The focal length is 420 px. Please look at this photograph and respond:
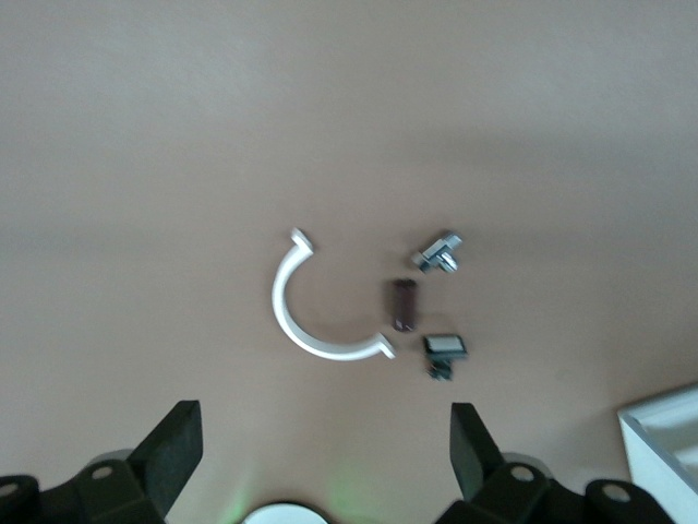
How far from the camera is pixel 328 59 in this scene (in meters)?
0.431

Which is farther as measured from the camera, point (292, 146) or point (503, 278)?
point (503, 278)

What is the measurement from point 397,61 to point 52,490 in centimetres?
44.1

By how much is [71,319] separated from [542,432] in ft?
2.188

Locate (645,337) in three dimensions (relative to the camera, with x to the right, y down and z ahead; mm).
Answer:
(395, 96, 566)

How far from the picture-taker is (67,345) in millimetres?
544

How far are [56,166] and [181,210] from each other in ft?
0.460

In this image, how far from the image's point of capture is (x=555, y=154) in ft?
1.554

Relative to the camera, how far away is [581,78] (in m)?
0.445

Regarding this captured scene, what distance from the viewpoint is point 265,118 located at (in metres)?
0.450

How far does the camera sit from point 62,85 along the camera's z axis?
17.05 inches

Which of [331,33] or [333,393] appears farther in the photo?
[333,393]

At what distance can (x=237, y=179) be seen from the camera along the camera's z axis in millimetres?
473

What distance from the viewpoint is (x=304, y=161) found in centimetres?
46.8

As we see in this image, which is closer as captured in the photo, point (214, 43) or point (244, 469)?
point (214, 43)

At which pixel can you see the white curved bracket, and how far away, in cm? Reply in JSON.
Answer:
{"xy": [302, 336], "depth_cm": 53.5}

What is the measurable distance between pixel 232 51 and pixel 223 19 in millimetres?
30

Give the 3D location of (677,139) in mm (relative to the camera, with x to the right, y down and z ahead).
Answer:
(366, -143, 471)
